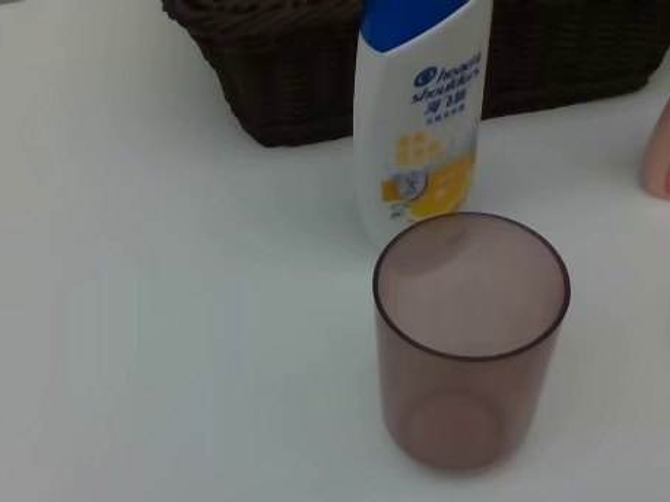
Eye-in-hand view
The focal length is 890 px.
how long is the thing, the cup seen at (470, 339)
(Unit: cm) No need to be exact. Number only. 11
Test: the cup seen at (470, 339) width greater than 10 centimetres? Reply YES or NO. NO
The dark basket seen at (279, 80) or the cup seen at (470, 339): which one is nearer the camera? cup
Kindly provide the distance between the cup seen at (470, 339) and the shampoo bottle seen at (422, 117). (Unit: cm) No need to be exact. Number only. 9
